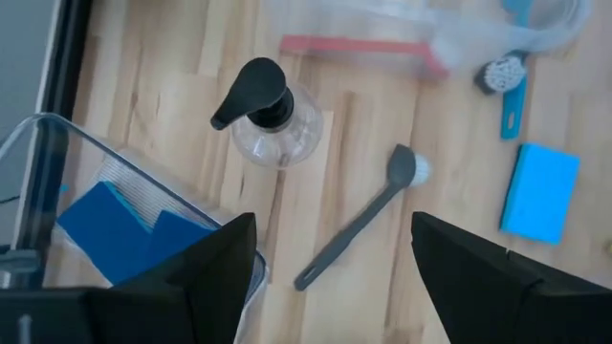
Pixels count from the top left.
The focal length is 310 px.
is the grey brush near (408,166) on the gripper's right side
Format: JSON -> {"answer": true}
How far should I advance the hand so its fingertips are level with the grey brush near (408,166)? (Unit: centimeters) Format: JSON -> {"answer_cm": 21.6}
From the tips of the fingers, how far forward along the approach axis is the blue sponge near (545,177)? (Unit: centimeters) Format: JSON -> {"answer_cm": 23.0}
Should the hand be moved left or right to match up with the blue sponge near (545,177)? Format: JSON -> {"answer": "right"}
